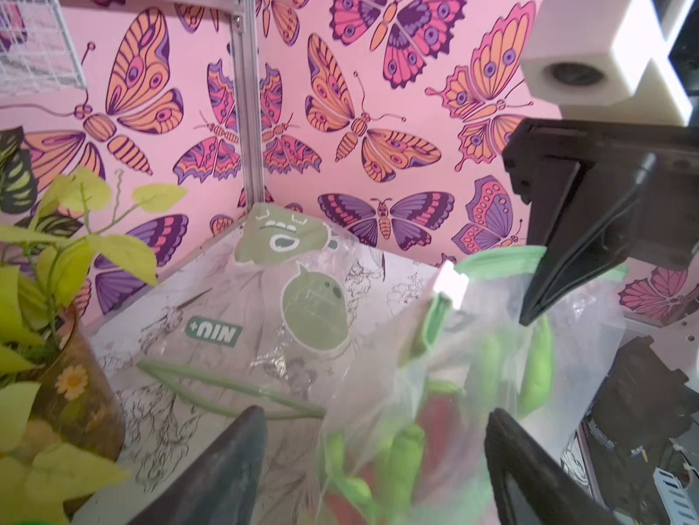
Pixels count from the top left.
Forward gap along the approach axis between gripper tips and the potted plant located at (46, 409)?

~9.8 cm.

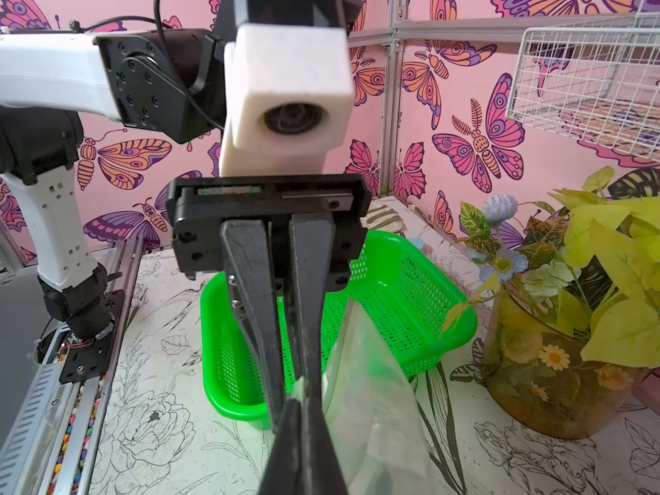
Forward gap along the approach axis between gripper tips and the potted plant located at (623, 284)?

~14.2 cm.

